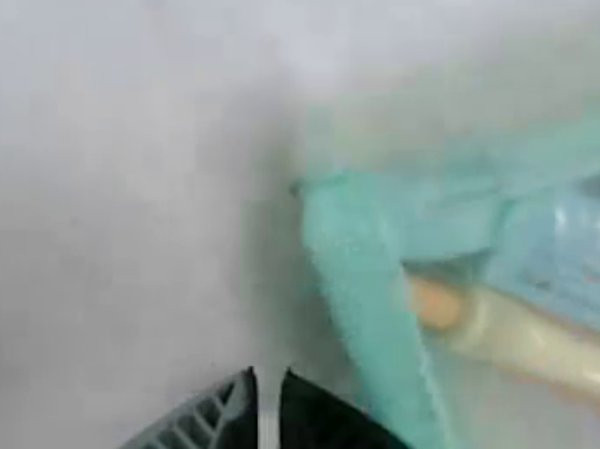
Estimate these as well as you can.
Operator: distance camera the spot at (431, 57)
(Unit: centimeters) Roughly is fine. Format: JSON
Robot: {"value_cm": 16}
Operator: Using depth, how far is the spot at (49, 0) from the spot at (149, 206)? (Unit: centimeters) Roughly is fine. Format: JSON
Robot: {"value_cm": 4}
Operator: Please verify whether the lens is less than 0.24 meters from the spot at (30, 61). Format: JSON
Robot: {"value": true}
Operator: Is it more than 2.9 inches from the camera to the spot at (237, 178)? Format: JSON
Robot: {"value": true}
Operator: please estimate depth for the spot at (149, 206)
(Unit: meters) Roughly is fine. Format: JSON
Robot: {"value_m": 0.17}
